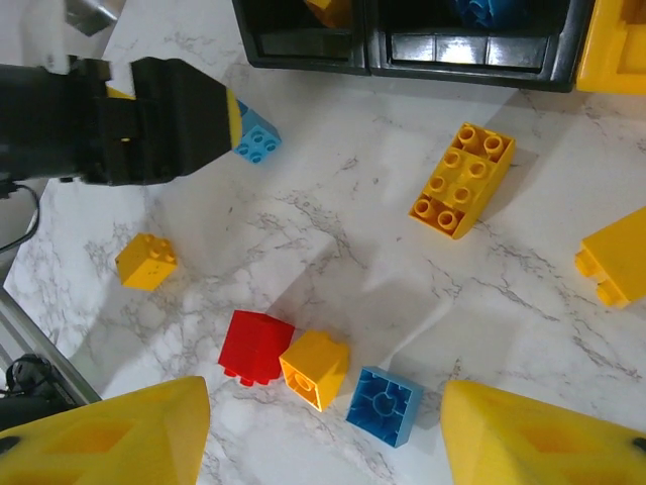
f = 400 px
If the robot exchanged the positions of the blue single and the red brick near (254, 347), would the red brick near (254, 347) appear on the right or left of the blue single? Right
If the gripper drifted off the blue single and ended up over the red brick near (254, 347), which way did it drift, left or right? Left
